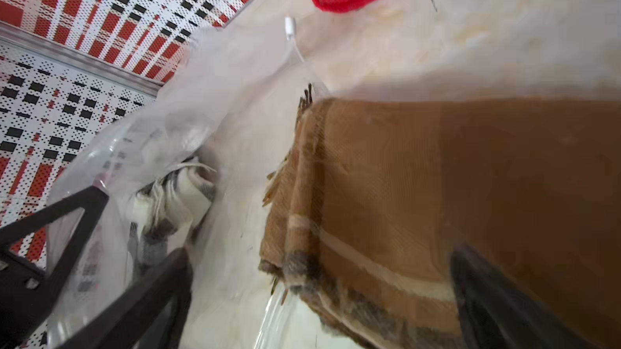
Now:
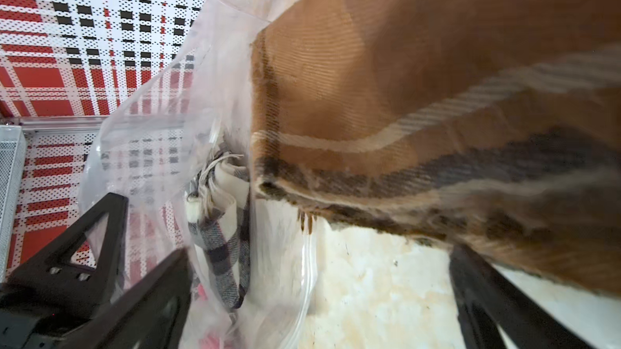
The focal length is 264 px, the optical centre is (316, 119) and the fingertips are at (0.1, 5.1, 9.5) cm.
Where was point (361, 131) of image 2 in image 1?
[402, 268]
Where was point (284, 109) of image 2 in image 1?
[327, 200]
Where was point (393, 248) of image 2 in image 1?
out of view
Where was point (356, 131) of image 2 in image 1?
[396, 264]
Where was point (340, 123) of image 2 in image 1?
[382, 245]
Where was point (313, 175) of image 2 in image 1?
[348, 297]
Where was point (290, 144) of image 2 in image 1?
[327, 245]
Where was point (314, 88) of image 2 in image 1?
[365, 195]
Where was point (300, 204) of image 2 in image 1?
[322, 318]
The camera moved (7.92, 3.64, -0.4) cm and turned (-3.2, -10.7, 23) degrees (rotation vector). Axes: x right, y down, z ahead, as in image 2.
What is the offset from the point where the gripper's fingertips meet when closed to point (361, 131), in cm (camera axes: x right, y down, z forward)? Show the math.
Match in image 1: (402, 268)
Lens distortion: small
Without the rotation = (402, 268) rotated by (3.2, 10.7, -23) degrees = (511, 205)
Disparity in x = 511 − 361 = 150 px
Pixels from centre = 511 − 316 = 195 px
Depth = (focal length × move right − pixels from centre × move ahead) ÷ disparity = (264 × 7.92 − 195 × (-0.4)) ÷ 150 = (2090.88 − (-78)) ÷ 150 = 2168.88 ÷ 150 = 14.5 cm
Right of the camera = (x − centre x) × depth ÷ focal length = (361 − 316) × 14.5 ÷ 264 = 2.5 cm
Down from the camera = (y − centre y) × depth ÷ focal length = (131 − 119) × 14.5 ÷ 264 = 0.7 cm
From the fingertips = (right, down, depth) − fingertips = (2.5, 0.7, 14.5) − (0.1, 5.1, 9.5) = (2.4, -4.4, 5.0) cm
Would closing now pinch that exact spot? no
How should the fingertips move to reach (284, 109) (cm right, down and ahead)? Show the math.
Match in image 1: (327, 200)
Lens distortion: small
Without the rotation = (327, 200) rotated by (3.2, 10.7, -23) degrees = (404, 166)
Disparity in x = 404 − 284 = 120 px
Pixels from centre = 404 − 316 = 88 px
Depth = (focal length × move right − pixels from centre × move ahead) ÷ disparity = (264 × 7.92 − 88 × (-0.4)) ÷ 120 = (2090.88 − (-35.2)) ÷ 120 = 2126.08 ÷ 120 = 17.7 cm
Right of the camera = (x − centre x) × depth ÷ focal length = (284 − 316) × 17.7 ÷ 264 = -2.1 cm
Down from the camera = (y − centre y) × depth ÷ focal length = (109 − 119) × 17.7 ÷ 264 = -0.7 cm
From the fingertips = (right, down, depth) − fingertips = (-2.1, -0.7, 17.7) − (0.1, 5.1, 9.5) = (-2.2, -5.8, 8.2) cm
Would closing now pinch that exact spot? no
